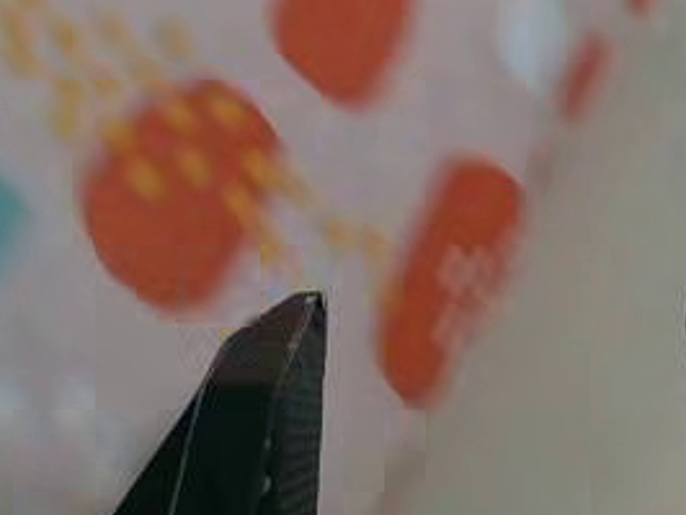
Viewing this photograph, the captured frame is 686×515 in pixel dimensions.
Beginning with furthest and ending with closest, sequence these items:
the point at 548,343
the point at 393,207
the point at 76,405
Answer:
the point at 548,343 → the point at 393,207 → the point at 76,405

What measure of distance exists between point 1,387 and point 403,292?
7.8 centimetres

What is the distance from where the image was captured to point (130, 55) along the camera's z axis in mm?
177

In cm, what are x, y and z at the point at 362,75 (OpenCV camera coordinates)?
(0.4, -3.5, 19.8)

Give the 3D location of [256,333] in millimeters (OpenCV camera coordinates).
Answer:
(-10, 9, 127)

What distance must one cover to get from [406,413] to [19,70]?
97mm

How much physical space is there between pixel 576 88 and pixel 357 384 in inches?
4.10

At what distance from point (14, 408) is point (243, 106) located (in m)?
0.063

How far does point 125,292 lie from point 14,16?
4.9 cm

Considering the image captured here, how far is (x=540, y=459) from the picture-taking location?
0.751 ft

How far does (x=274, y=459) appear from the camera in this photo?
0.089m

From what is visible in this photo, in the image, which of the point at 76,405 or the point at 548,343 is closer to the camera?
the point at 76,405

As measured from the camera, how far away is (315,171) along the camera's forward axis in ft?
0.624

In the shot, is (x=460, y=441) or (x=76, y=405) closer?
(x=76, y=405)

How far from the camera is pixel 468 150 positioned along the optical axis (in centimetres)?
21.6

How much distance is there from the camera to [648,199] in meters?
0.274

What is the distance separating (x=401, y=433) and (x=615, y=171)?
0.111 meters

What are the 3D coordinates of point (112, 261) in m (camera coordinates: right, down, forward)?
(-0.036, 0.000, 0.167)

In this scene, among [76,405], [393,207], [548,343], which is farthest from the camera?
[548,343]

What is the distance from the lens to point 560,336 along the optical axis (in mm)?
248

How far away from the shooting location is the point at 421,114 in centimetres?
20.6

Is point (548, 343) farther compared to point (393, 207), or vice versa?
point (548, 343)

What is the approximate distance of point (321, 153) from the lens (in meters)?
0.192
